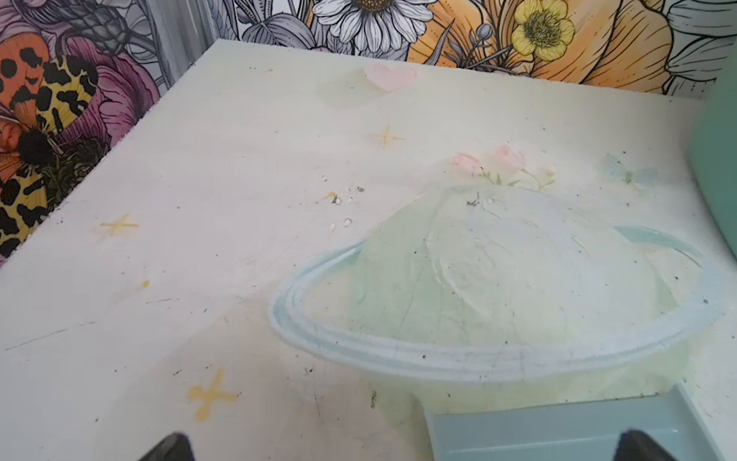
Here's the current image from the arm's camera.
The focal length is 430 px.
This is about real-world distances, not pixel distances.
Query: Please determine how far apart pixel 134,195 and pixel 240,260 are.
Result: 3.9 in
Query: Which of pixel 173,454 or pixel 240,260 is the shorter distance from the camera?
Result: pixel 173,454
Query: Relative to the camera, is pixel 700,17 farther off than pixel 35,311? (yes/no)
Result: yes
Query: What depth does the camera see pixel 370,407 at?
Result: 8.5 in
